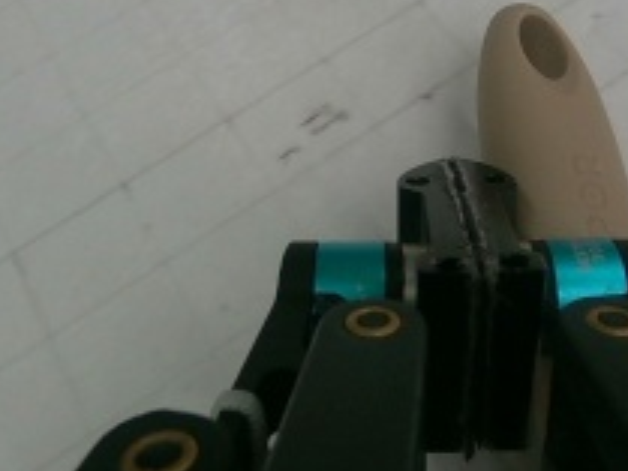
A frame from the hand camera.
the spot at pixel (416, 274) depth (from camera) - 7.5cm.
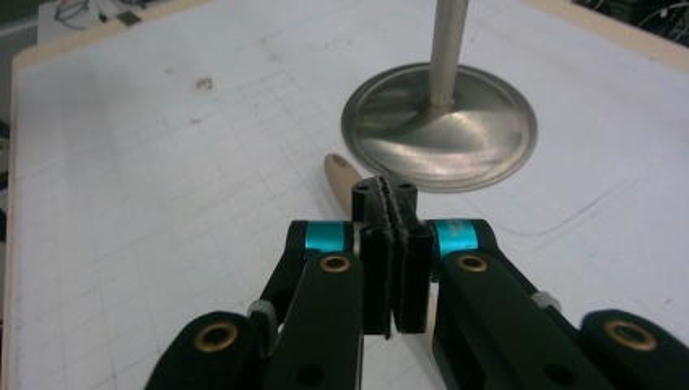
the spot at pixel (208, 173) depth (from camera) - 26.7cm.
